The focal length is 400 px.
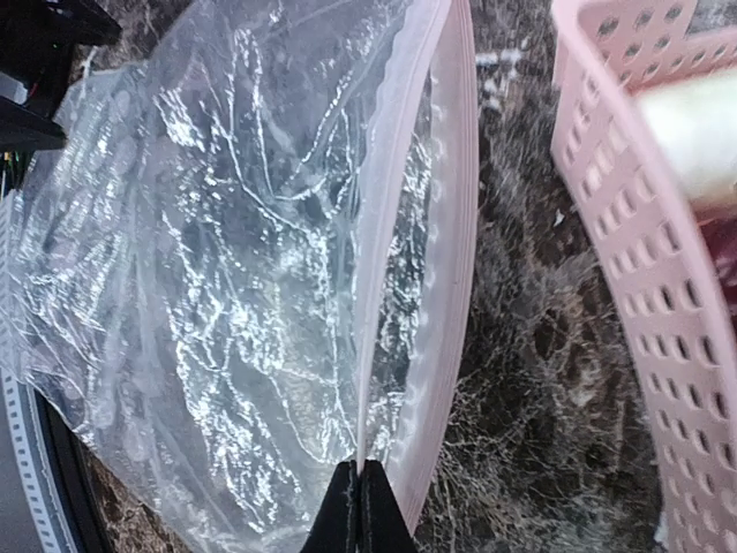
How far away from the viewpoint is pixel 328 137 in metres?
0.18

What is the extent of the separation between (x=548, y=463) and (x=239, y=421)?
142 millimetres

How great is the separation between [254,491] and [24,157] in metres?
0.37

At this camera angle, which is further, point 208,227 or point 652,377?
point 208,227

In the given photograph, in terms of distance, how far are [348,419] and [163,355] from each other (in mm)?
110

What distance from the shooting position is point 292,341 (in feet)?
0.57

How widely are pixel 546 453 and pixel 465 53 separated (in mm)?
187

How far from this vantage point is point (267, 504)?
0.548 ft

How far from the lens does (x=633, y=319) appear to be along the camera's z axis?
12.0cm

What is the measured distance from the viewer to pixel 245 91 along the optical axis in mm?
203

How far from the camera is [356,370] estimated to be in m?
0.17

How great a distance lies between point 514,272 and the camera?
0.15m

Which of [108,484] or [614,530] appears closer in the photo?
[614,530]

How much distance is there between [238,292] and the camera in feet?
0.61

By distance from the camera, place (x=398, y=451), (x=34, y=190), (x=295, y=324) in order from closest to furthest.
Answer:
(x=398, y=451) < (x=295, y=324) < (x=34, y=190)

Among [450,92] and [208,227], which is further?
[208,227]

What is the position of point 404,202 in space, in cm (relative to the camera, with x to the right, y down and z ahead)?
(1.6, -3.2, 16.9)

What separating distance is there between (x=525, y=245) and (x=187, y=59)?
24.2 cm

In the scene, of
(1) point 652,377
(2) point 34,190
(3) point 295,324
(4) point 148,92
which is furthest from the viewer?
(2) point 34,190

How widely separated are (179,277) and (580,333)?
0.645ft

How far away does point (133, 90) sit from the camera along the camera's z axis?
0.23 meters

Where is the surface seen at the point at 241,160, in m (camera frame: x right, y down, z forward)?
(-0.067, -0.061, 0.196)

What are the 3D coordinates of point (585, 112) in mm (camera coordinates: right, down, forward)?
(64, -48, 98)
